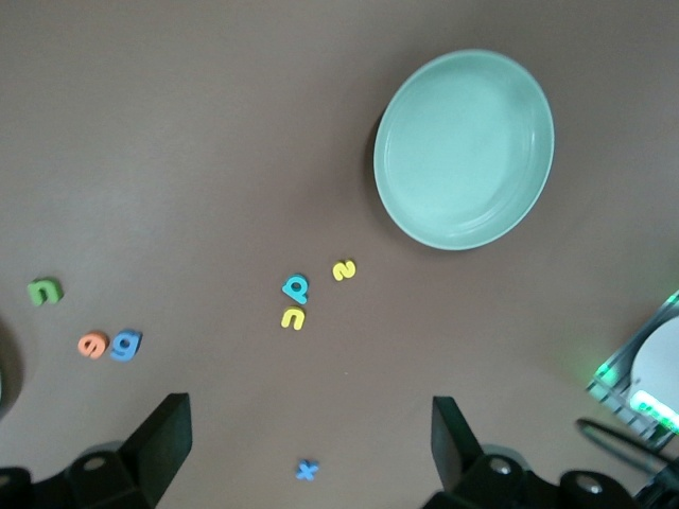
* **Image-frame vertical shift to point the jaws at the green plate at (463, 148):** Up
* **the green plate at (463, 148) along-axis offset from fingertips:** 29 cm
* **the green plate at (463, 148) offset from gripper (L/R):** 14 cm right
